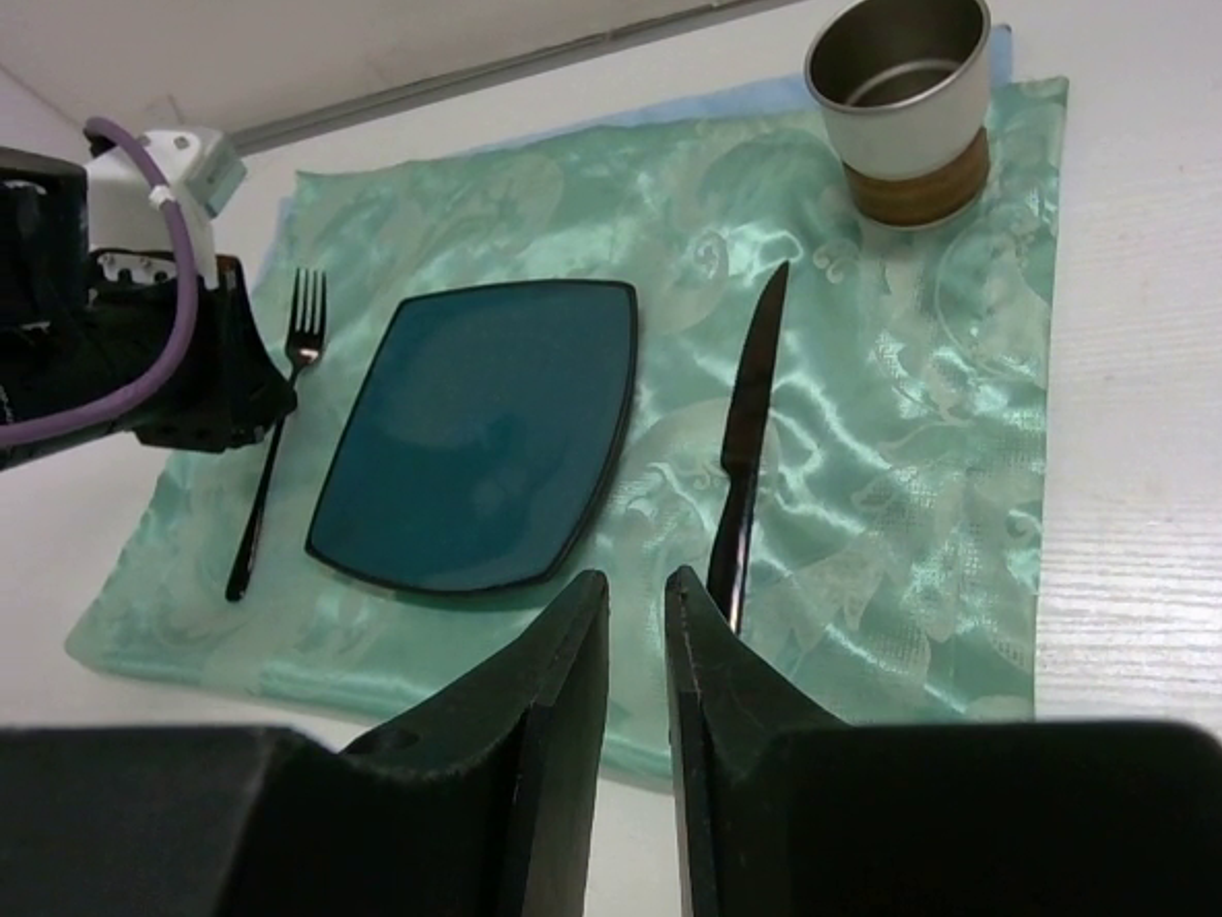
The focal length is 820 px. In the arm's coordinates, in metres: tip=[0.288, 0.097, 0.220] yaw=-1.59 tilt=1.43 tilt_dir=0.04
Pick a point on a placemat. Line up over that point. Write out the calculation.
Placemat: at (896, 546)
Where the gripper would land: (863, 780)
Gap right in the image ≈ 0.026 m
Gap up in the image ≈ 0.087 m
Image right, in the arm's axes = (cos(yaw), sin(yaw)) = (cos(-1.59), sin(-1.59)) = (-0.019, -1.000)
Image up, in the arm's axes = (-sin(yaw), cos(yaw)) = (1.000, -0.019)
Move = gap right × image right + gap up × image up = 0.026 × (-0.019, -1.000) + 0.087 × (1.000, -0.019) = (0.087, -0.028) m
Goal = tip + move = (0.288, 0.097) + (0.087, -0.028) = (0.375, 0.069) m
Distance to move = √(0.087² + (-0.028)²) = 0.091 m
Already lined up (within 0.02 m)? 0.091 ≥ 0.02, so no
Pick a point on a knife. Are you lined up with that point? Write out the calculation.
Knife: at (750, 403)
Where the gripper would land: (863, 780)
Gap right in the image ≈ -0.029 m
Gap up in the image ≈ 0.171 m
Image right, in the arm's axes = (cos(yaw), sin(yaw)) = (cos(-1.59), sin(-1.59)) = (-0.019, -1.000)
Image up, in the arm's axes = (-sin(yaw), cos(yaw)) = (1.000, -0.019)
Move = gap right × image right + gap up × image up = -0.029 × (-0.019, -1.000) + 0.171 × (1.000, -0.019) = (0.172, 0.026) m
Goal = tip + move = (0.288, 0.097) + (0.172, 0.026) = (0.460, 0.123) m
Distance to move = √(0.172² + 0.026²) = 0.174 m
Lined up (within 0.02 m)? 0.174 ≥ 0.02, so no
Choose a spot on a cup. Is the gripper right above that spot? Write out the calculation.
Cup: at (901, 62)
Where the gripper would land: (863, 780)
Gap right in the image ≈ 0.073 m
Gap up in the image ≈ 0.305 m
Image right, in the arm's axes = (cos(yaw), sin(yaw)) = (cos(-1.59), sin(-1.59)) = (-0.019, -1.000)
Image up, in the arm's axes = (-sin(yaw), cos(yaw)) = (1.000, -0.019)
Move = gap right × image right + gap up × image up = 0.073 × (-0.019, -1.000) + 0.305 × (1.000, -0.019) = (0.304, -0.079) m
Goal = tip + move = (0.288, 0.097) + (0.304, -0.079) = (0.592, 0.018) m
Distance to move = √(0.304² + (-0.079)²) = 0.314 m
Lined up (within 0.02 m)? 0.314 ≥ 0.02, so no
